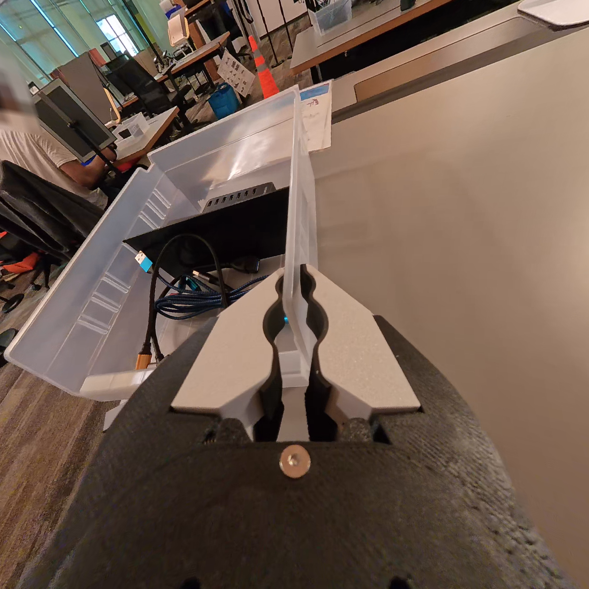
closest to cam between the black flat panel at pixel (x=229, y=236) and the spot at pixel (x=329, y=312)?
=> The spot at pixel (x=329, y=312).
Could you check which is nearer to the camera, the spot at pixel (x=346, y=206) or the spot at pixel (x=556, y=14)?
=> The spot at pixel (x=346, y=206).
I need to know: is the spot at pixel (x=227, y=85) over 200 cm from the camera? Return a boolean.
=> True
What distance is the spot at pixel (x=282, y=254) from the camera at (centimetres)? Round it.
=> 28 cm.
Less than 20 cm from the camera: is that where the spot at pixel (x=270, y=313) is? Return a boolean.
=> True
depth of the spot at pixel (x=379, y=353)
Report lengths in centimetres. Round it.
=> 8 cm.
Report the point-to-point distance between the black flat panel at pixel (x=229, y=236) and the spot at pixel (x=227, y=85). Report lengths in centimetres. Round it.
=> 453 cm.
